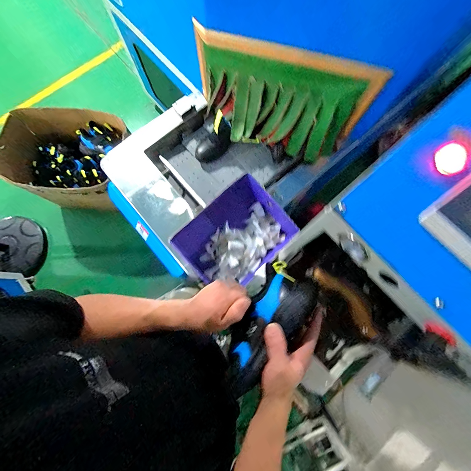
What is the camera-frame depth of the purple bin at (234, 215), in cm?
76.6
